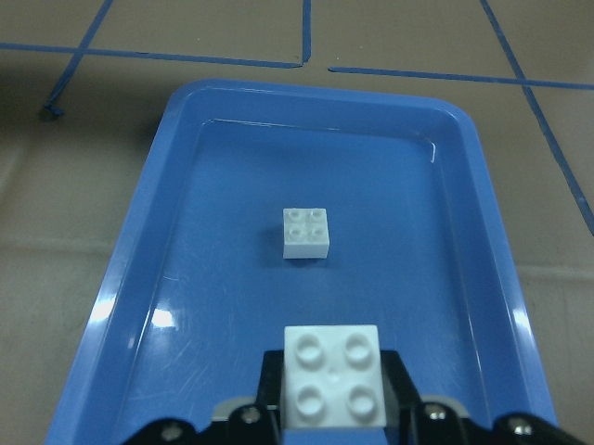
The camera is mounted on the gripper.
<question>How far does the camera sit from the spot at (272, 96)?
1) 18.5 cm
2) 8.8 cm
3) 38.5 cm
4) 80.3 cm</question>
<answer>3</answer>
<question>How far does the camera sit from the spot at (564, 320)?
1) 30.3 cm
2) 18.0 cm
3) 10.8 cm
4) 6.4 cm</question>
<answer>1</answer>
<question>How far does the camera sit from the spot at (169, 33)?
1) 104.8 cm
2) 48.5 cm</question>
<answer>2</answer>
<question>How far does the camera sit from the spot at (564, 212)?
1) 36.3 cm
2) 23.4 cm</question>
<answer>1</answer>
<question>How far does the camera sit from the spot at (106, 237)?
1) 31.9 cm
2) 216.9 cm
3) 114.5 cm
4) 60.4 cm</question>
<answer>1</answer>
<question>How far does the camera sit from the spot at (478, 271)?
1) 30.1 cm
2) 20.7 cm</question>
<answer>1</answer>
